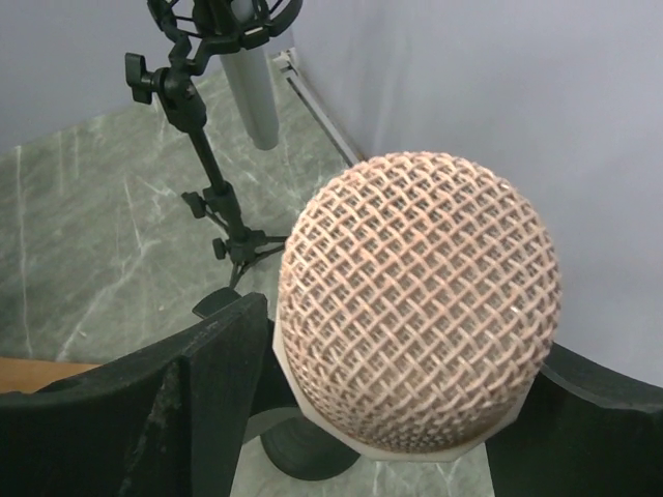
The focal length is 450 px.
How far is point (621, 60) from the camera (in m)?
0.245
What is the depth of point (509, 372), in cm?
7.7
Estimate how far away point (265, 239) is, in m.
0.454
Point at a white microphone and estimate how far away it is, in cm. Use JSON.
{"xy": [246, 66], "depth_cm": 31.4}
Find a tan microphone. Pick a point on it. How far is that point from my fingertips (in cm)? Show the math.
Where the fingertips would meet: pixel (363, 303), depth ≈ 14.9 cm
Tan microphone: pixel (420, 294), depth ≈ 7.9 cm
Forward = object depth − fingertip depth = 7.9 − 14.9 = -7.0 cm
Right of the fingertips ≈ 1.3 cm
Down from the fingertips ≈ -1.0 cm
Total distance = √(forward² + right² + down²) = √((-7.0)² + 1.3² + (-1.0)²) = 7.2 cm
